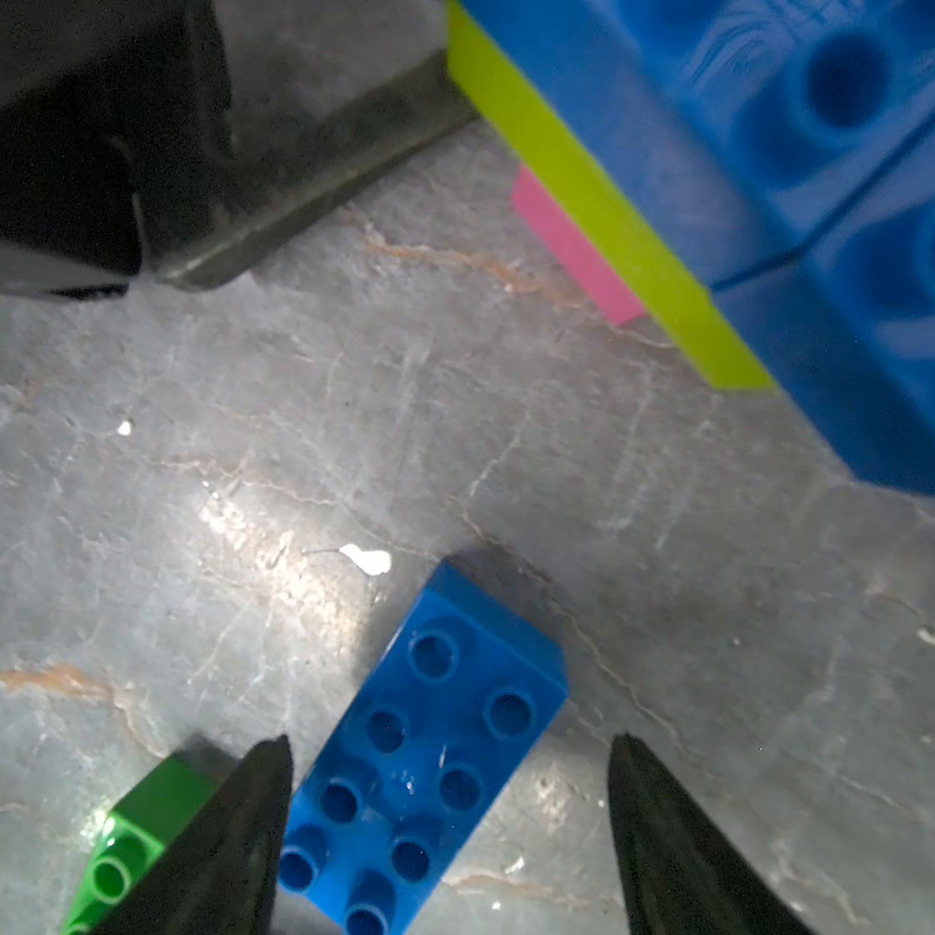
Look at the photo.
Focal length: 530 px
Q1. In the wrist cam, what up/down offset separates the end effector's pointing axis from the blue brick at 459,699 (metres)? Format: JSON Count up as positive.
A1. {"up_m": 0.010}

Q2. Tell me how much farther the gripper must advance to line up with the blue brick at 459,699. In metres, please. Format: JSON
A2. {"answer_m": 0.005}

